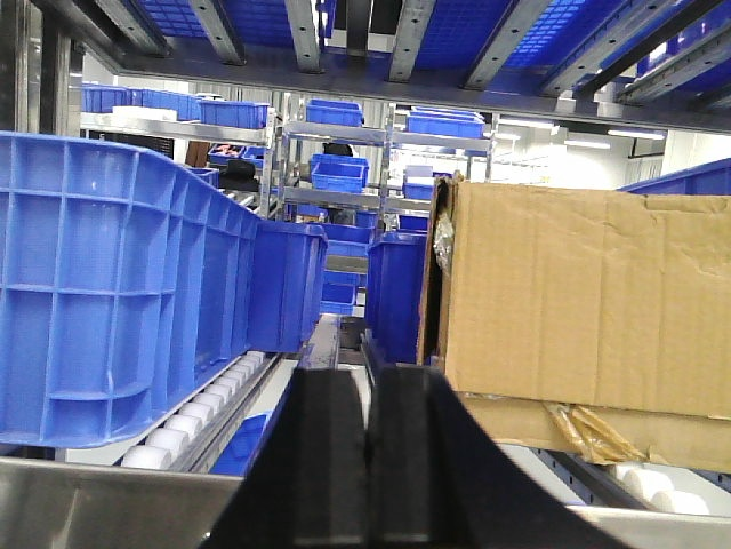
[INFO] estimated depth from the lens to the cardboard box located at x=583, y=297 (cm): 41
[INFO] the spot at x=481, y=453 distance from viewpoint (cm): 8
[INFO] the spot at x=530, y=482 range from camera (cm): 7
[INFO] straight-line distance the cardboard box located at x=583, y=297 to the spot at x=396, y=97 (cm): 79
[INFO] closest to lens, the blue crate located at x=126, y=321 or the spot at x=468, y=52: blue crate located at x=126, y=321
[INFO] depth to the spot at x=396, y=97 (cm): 111
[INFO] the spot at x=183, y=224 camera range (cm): 39
